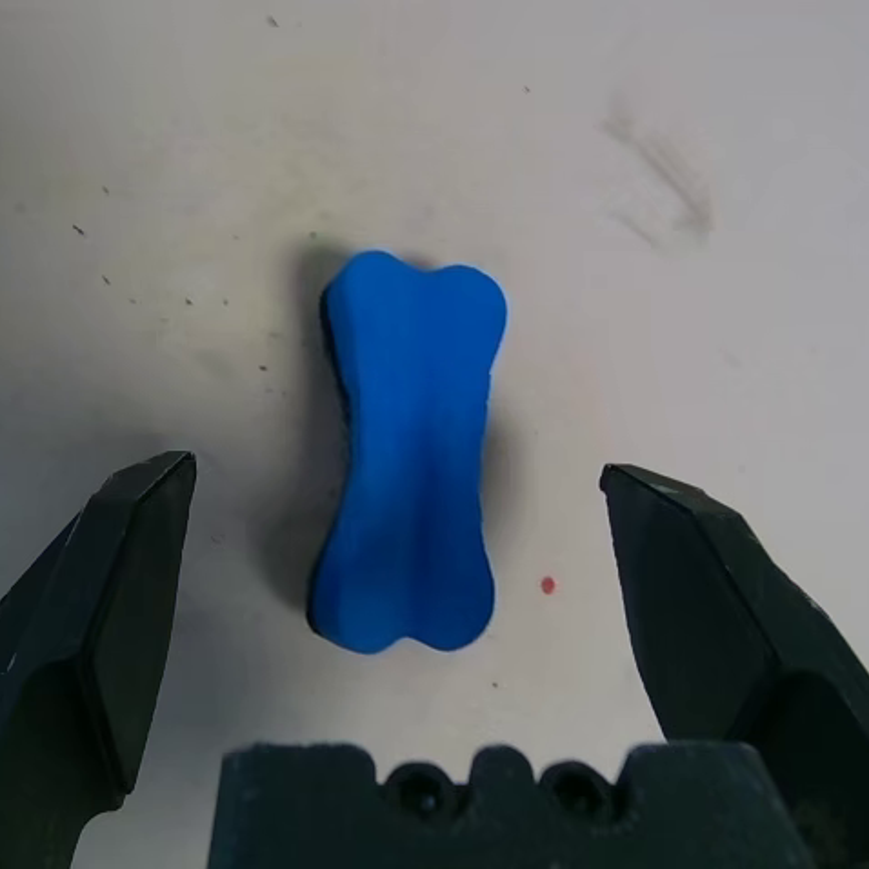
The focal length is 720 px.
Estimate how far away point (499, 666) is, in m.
0.135
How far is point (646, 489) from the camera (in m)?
0.108
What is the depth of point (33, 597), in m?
0.082
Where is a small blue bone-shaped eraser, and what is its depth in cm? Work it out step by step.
Pixel: (413, 475)
Opposite edges: (400, 638), (416, 266)
Size in pixels = sqrt((416 - 400)^2 + (638 - 266)^2) = 372 px
True size: about 6.5 cm
Distance from the camera = focal length * true size / size in pixels = 720 * 6.5 / 372 = 12.6 cm
